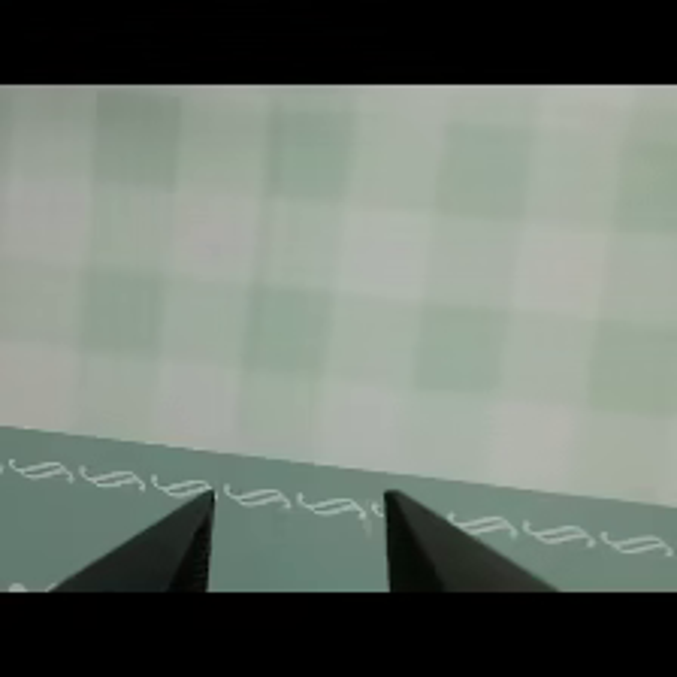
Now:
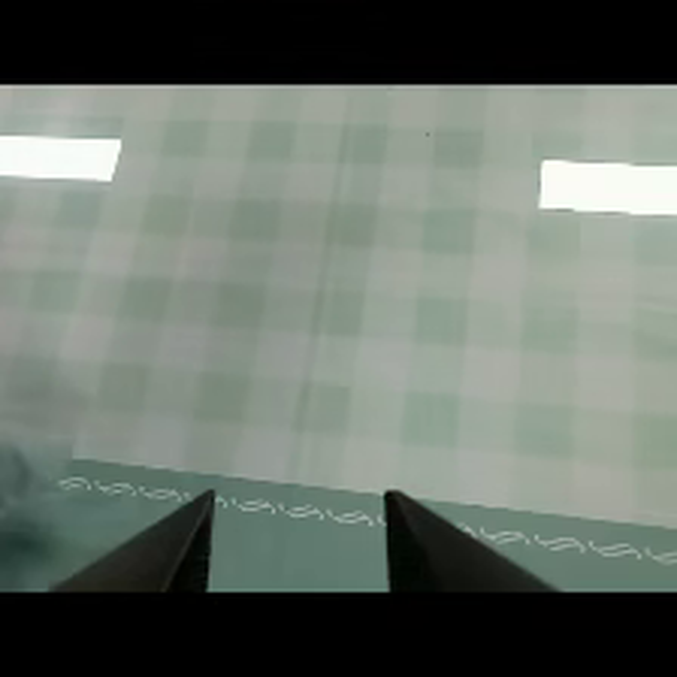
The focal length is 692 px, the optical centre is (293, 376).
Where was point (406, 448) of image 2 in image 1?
[422, 405]
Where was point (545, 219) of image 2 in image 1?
out of view
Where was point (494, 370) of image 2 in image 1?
[563, 279]
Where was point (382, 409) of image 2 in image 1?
[386, 343]
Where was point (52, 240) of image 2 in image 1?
out of view
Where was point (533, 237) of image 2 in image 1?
out of view
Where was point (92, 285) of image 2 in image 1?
out of view
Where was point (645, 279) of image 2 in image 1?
out of view
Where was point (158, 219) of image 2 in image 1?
out of view
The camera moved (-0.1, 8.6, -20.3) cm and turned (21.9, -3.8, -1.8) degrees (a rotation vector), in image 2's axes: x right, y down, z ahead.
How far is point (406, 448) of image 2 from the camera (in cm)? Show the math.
Same point in image 1: (422, 405)
Lens distortion: small
With the camera's turn undone = (422, 405) rotated by (-21.9, 3.8, 1.8) degrees = (480, 697)
Disparity in y = 697 − 448 = 249 px
Pixels from centre = 697 − 376 = 321 px
Depth = (focal length × move down − pixels from centre × move ahead) / disparity = (692 × 8.6 − 321 × (-20.3)) / 249 = (5951.2 − (-6516.3)) / 249 = 12467.5 / 249 = 50.1 cm
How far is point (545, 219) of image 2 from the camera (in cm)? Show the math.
Same point in image 1: out of view, so can't triangulate
Estimated depth ≈ 54.6 cm
